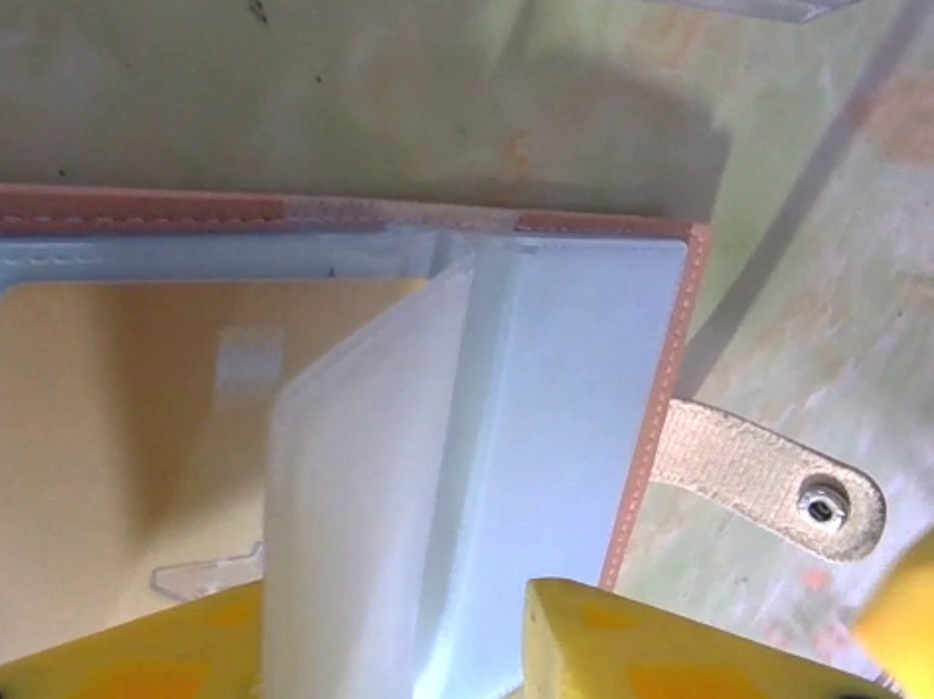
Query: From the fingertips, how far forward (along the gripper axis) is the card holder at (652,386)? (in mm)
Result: Approximately 60 mm.
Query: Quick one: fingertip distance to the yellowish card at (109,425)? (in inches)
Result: The gap is 1.6 in.
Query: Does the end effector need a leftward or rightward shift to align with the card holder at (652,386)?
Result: Pretty sure it's right.
